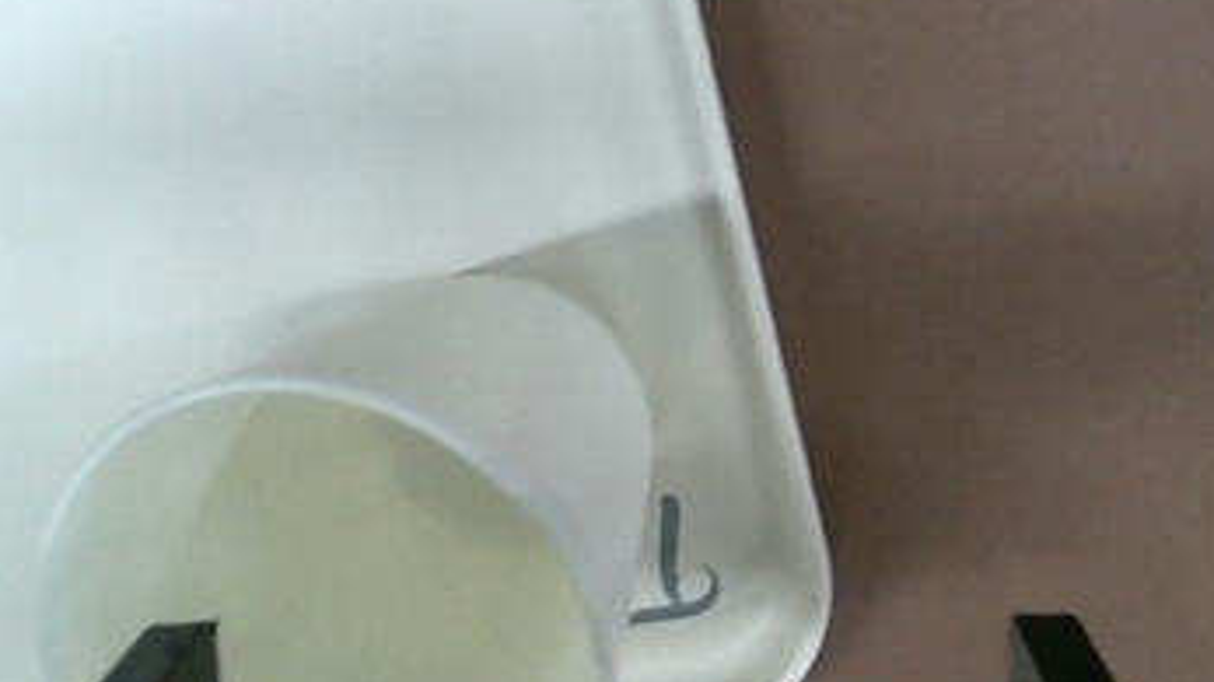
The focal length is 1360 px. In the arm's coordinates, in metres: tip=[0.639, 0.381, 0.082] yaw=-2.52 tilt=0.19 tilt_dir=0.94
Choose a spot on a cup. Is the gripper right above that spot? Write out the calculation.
Cup: pixel (397, 508)
Where the gripper would land: (719, 407)
Gap right in the image ~ -0.058 m
Gap up in the image ~ -0.020 m
Image right, in the arm's axes = (cos(yaw), sin(yaw)) = (cos(-2.52), sin(-2.52)) = (-0.813, -0.582)
Image up, in the arm's axes = (-sin(yaw), cos(yaw)) = (0.582, -0.813)
Move = gap right * image right + gap up * image up = -0.058 * (-0.813, -0.582) + (-0.020) * (0.582, -0.813) = (0.036, 0.050) m
New position = tip + move = (0.639, 0.381) + (0.036, 0.050) = (0.675, 0.431) m
Length of the move = sqrt(0.036**2 + 0.050**2) = 0.062 m
Lined up (within 0.02 m)? 0.062 >= 0.02, so no
